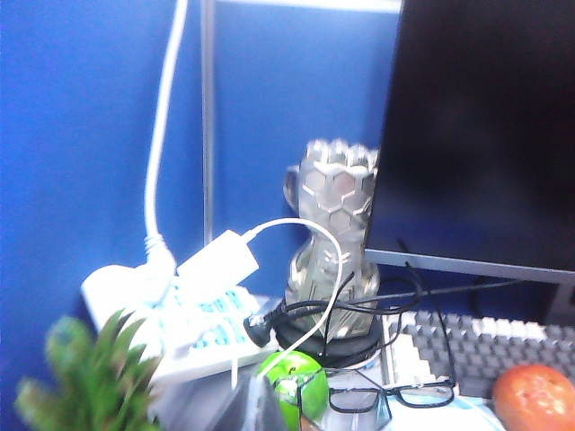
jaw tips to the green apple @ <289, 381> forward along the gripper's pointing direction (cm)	21.0
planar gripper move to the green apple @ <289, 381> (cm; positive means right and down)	[0.2, 25.9]
